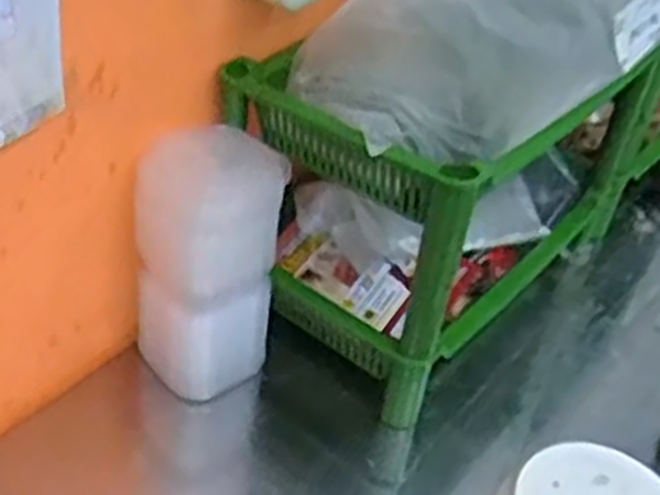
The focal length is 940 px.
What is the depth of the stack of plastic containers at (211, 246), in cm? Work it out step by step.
Endpoints: (222, 124), (182, 399)
Real span: about 19.2 cm
Apparent span = sqrt((222 - 182)^2 + (399 - 124)^2) = 278 px
Distance from the camera = focal length * real span / apparent span = 940 * 19.2 / 278 = 64.9 cm
